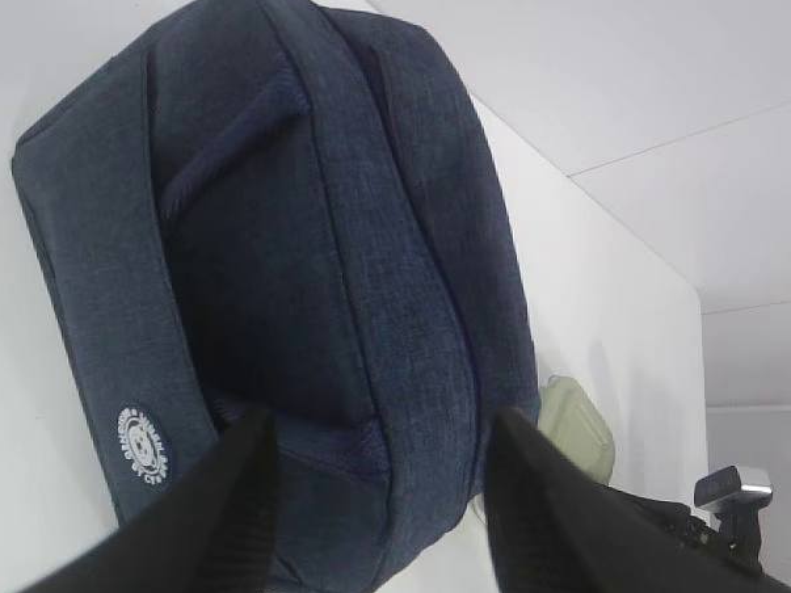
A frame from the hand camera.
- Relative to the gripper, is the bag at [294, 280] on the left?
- Yes
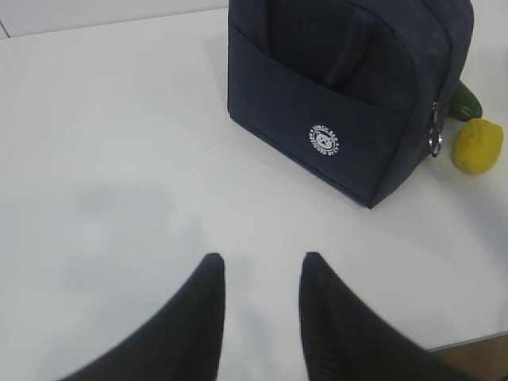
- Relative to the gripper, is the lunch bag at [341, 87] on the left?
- No
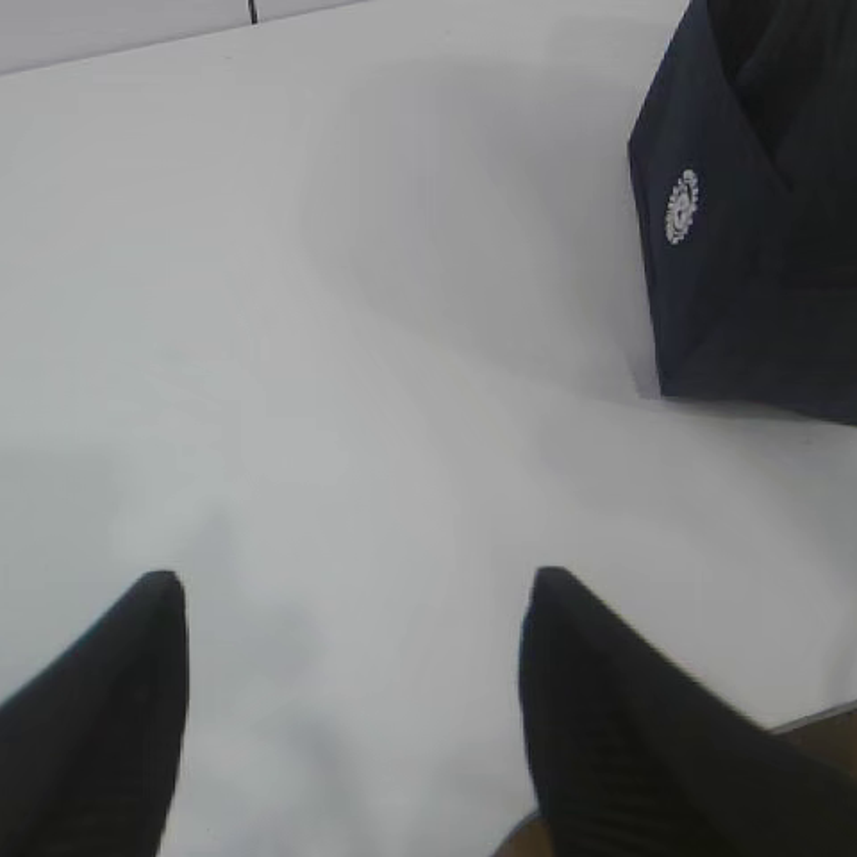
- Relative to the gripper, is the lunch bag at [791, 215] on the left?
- No
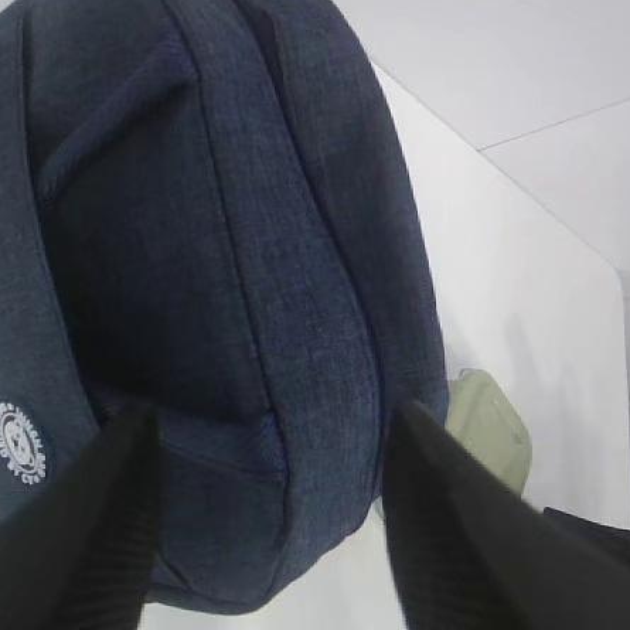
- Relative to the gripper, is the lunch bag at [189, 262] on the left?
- Yes
